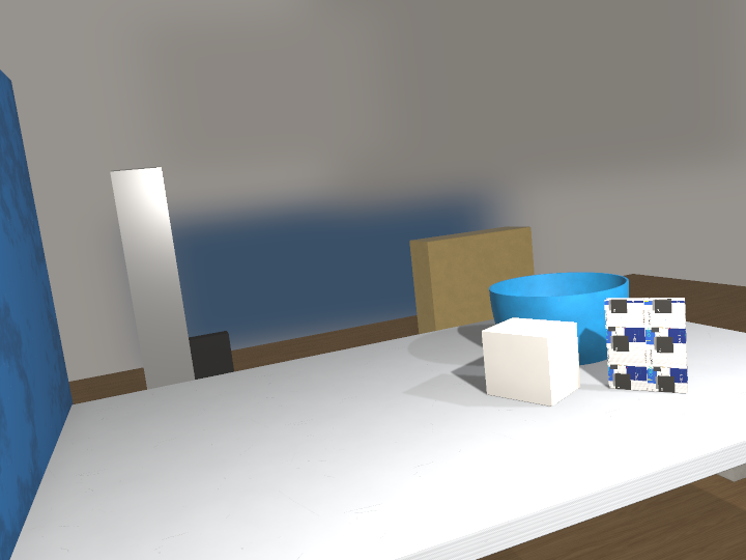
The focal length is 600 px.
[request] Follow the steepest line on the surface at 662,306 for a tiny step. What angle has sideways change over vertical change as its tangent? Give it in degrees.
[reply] 1
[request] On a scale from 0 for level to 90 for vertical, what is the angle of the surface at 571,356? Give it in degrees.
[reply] 90
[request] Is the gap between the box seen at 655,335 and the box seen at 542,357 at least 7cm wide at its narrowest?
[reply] no
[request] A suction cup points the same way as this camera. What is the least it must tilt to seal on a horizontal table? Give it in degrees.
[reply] 82
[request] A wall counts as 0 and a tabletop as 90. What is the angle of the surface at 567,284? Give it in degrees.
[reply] 3
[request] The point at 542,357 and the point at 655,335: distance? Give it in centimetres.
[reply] 15
